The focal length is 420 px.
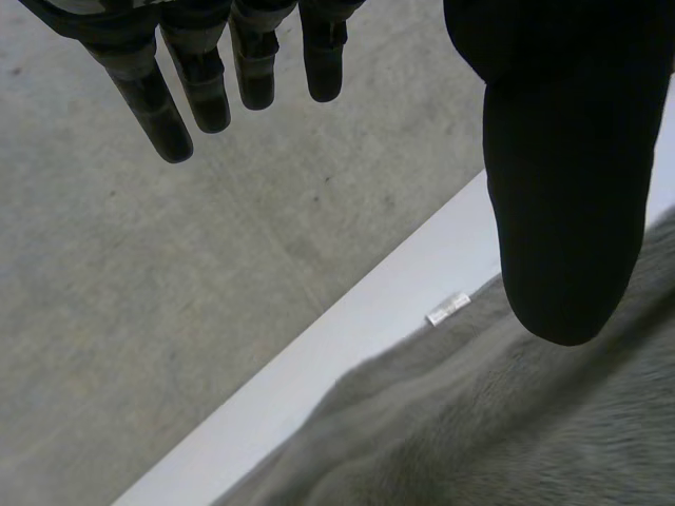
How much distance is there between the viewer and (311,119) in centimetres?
66.1

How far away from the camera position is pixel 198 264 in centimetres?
58.0

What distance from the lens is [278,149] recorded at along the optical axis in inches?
25.04

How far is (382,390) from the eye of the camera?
360 mm

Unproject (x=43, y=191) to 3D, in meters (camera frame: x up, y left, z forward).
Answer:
(0.079, 0.358, 0.499)

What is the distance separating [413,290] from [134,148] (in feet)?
1.359

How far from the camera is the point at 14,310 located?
19.06 inches

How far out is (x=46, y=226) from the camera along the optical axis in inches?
19.68

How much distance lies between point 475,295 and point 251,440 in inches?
11.74

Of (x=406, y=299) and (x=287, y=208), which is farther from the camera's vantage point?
(x=287, y=208)

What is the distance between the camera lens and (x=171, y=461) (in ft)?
1.755

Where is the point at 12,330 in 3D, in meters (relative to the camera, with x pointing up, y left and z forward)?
(-0.087, 0.384, 0.483)

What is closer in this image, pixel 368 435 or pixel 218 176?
pixel 368 435

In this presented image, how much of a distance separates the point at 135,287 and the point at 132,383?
0.413 feet

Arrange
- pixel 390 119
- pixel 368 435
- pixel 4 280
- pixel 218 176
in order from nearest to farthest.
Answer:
pixel 368 435 < pixel 4 280 < pixel 218 176 < pixel 390 119

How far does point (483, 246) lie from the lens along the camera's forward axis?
532mm

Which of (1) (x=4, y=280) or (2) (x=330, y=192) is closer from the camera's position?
(1) (x=4, y=280)

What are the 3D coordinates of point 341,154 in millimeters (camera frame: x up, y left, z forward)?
(169, -4, 684)

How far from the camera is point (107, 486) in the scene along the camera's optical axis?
1.721 feet

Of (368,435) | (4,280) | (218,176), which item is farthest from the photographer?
(218,176)

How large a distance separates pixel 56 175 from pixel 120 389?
282mm

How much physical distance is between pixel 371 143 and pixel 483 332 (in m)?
0.439

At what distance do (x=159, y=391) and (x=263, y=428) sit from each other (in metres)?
0.172
